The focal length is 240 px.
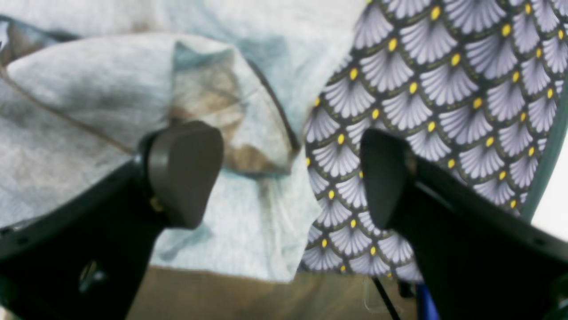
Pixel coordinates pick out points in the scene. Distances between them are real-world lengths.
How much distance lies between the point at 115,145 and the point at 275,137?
0.093 meters

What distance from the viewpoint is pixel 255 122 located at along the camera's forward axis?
0.143m

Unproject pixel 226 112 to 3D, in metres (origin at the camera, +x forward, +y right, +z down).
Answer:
(0.141, -0.034, -0.028)

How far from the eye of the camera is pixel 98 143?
0.139 m

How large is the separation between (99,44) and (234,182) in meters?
0.098

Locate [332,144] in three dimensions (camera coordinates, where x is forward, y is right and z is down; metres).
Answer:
(0.157, 0.030, -0.010)

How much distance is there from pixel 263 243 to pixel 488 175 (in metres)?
0.162

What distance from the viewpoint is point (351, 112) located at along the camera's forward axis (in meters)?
0.151

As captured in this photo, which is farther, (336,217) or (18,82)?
(336,217)

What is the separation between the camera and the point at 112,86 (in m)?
0.121

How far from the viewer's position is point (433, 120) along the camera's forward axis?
154 millimetres

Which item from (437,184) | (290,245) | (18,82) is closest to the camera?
(437,184)

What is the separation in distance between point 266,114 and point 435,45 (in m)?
0.106

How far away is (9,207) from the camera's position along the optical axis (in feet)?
0.502

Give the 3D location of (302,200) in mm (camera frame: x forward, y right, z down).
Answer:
(162, 11, 27)

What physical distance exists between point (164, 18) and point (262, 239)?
0.464 feet

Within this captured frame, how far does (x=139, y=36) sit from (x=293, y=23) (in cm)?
7.6

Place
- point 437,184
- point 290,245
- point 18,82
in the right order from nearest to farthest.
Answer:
point 437,184, point 18,82, point 290,245

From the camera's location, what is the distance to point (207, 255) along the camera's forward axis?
0.554 feet

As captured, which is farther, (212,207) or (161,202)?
(212,207)

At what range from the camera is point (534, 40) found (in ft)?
0.458

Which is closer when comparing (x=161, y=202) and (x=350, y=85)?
(x=161, y=202)

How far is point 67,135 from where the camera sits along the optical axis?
134 mm
